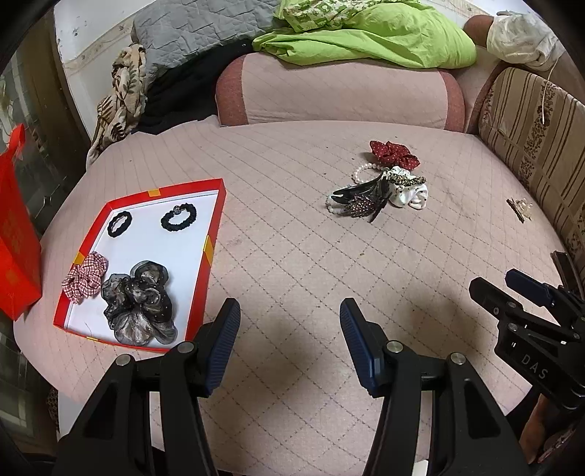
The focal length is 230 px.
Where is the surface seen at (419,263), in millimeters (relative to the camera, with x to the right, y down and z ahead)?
(160, 23, 248)

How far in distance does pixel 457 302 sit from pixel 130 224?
0.50 m

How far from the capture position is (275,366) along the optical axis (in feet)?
0.61

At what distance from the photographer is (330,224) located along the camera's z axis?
29.8cm

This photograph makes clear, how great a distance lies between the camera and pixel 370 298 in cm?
22.6

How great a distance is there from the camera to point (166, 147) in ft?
1.64

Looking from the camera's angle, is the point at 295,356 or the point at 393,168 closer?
the point at 295,356

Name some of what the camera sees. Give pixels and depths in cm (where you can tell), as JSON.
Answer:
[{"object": "dark sheer scrunchie", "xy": [140, 304], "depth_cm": 18.5}, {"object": "checked scrunchie", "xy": [85, 276]}, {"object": "red bag", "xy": [14, 227]}, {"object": "red-rimmed white tray", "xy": [214, 227], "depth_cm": 28.5}]

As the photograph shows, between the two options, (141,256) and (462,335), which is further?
(141,256)

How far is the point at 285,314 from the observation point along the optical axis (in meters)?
0.22

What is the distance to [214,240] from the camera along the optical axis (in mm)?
281

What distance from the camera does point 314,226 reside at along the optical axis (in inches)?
11.68

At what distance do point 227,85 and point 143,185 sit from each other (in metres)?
0.37

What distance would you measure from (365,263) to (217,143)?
44.2 centimetres

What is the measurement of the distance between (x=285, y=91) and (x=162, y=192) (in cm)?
42.1

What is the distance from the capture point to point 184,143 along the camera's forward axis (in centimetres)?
50.4

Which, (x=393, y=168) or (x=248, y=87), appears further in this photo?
(x=248, y=87)

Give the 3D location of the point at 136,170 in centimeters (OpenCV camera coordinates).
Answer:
(-39.5, -19.0, 45.1)
